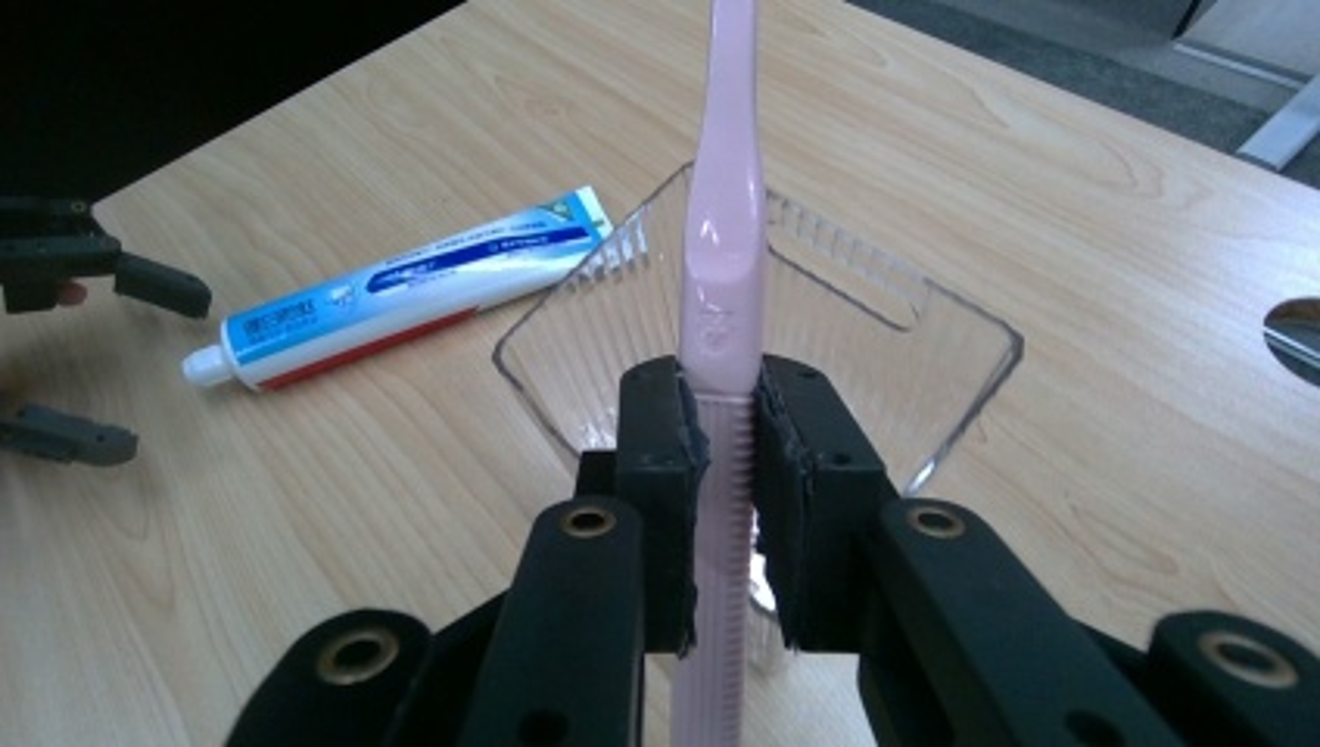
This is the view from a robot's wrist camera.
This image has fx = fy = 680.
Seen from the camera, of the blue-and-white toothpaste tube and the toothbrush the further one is the blue-and-white toothpaste tube.
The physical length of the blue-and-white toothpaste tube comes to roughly 20.9 cm.
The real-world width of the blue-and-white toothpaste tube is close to 3.8 cm.
